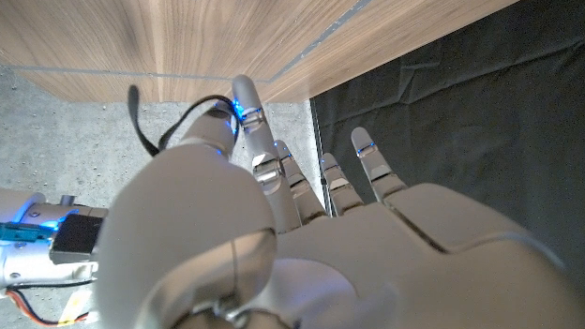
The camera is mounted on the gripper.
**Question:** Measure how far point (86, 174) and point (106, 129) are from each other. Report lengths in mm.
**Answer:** Somewhere around 123 mm.

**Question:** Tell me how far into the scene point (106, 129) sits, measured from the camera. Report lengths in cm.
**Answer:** I'd estimate 57.9 cm.

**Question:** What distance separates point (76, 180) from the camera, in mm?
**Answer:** 549 mm, roughly.

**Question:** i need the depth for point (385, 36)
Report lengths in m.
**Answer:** Estimated at 0.406 m.

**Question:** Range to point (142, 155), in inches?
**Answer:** 24.4 in.

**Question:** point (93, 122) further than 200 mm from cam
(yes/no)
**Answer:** yes

